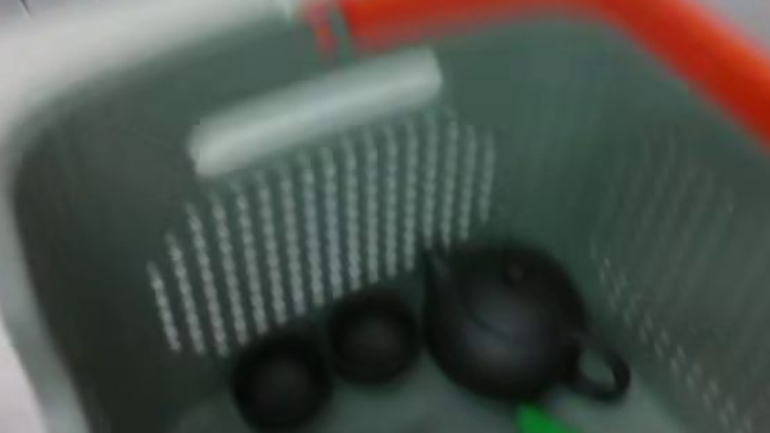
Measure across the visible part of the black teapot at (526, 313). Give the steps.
Physical size: about 7.4 cm
Opposite edges: (526, 246), (526, 400)
Apparent size = 400 - 246 = 154 px
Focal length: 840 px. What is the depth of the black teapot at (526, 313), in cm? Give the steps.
Depth = focal length * physical size / apparent size = 840 * 7.4 / 154 = 40.4 cm
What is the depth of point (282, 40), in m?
0.31
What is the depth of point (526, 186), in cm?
42.2
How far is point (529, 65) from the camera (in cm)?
37.2
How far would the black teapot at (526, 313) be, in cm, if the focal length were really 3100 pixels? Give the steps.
Depth = focal length * physical size / apparent size = 3100 * 7.4 / 154 = 149.0 cm
